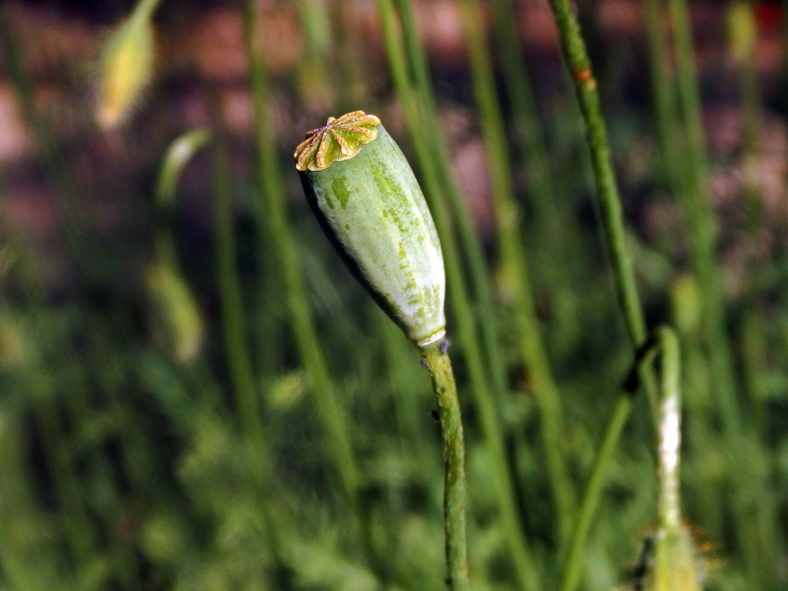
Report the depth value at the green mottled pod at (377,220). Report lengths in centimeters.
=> 9.7 cm
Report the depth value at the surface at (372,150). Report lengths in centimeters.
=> 9.6 cm
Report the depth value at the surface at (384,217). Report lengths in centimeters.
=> 9.7 cm
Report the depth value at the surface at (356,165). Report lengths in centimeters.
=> 9.6 cm
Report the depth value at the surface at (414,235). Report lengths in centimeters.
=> 9.9 cm
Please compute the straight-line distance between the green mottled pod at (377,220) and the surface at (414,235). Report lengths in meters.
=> 0.003 m
